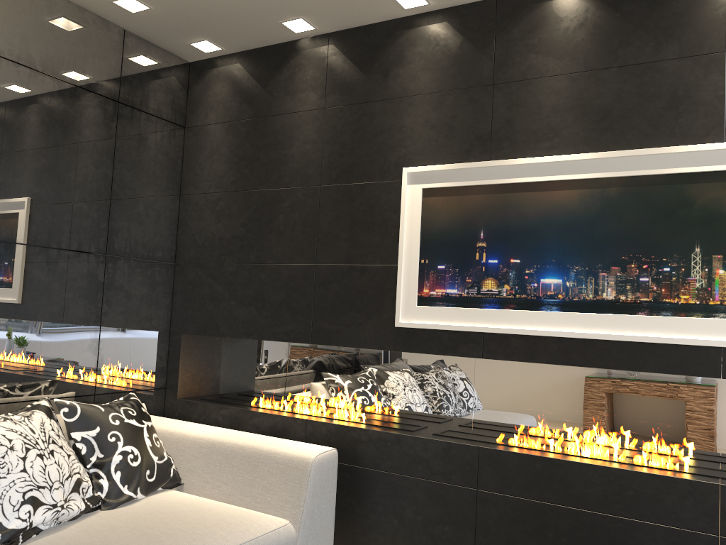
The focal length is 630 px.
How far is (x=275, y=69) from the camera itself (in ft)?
12.1

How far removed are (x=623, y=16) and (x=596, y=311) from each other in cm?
129

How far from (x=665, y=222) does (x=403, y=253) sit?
1.19m

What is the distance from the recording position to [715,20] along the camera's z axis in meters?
2.56

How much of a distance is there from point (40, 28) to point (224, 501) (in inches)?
99.5

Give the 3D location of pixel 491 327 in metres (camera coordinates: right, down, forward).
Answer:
(0.59, 0.25, 2.89)

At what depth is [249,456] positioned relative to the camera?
304cm

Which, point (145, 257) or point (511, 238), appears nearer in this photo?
point (511, 238)

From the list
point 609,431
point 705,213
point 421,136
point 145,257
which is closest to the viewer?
point 705,213

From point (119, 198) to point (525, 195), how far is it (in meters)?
2.25

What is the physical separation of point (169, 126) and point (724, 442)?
3438 mm

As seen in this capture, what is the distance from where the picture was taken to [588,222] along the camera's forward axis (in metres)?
2.73

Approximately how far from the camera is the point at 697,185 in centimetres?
253

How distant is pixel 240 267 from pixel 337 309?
0.72m

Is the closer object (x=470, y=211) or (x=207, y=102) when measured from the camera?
(x=470, y=211)

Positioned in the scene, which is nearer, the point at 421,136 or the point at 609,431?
the point at 609,431

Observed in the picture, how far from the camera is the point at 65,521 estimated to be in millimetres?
2470

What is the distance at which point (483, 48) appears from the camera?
3.06 m

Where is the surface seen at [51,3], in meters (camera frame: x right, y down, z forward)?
(-1.60, -1.38, 3.22)

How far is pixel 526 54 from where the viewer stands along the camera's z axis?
2.95 metres

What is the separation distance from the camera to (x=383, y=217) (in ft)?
10.7

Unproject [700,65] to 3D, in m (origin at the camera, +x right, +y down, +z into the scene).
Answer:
(1.38, -0.85, 2.57)

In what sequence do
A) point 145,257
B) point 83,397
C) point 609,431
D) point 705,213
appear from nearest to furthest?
point 705,213, point 609,431, point 83,397, point 145,257
